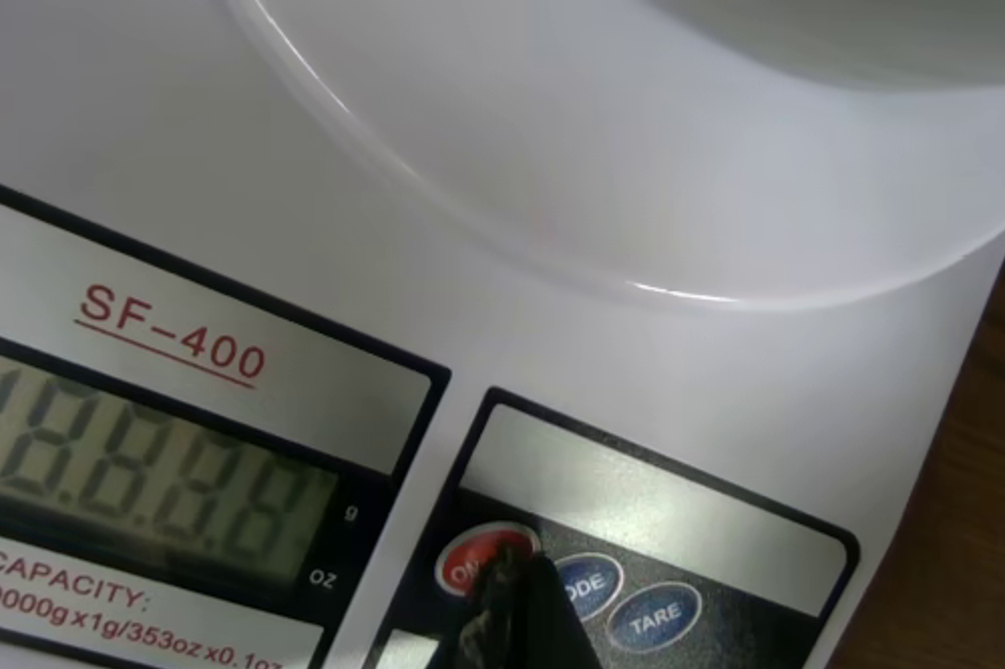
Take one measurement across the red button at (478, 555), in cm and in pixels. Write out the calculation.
Physical span ≈ 1.5 cm
Edge pixels: (436, 581), (526, 526)
Span in pixels = √((526 - 436)² + (581 - 526)²) = 105 px
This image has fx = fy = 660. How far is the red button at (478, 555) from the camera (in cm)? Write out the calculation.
Distance from the camera = focal length · physical span / span in pixels = 660 · 1.5 / 105 = 9.4 cm
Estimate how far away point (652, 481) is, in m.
0.098
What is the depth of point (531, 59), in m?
0.074
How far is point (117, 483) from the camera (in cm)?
8.5
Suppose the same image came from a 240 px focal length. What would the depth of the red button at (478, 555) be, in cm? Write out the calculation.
Distance from the camera = focal length · physical span / span in pixels = 240 · 1.5 / 105 = 3.4 cm
